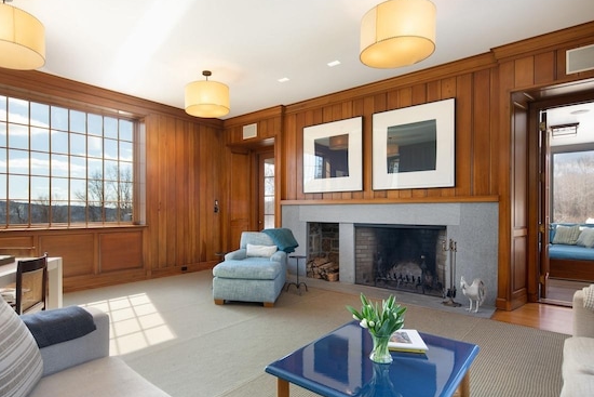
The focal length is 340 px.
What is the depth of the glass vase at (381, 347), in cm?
158.1
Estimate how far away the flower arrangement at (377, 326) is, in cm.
157.4
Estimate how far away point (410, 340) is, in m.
1.74
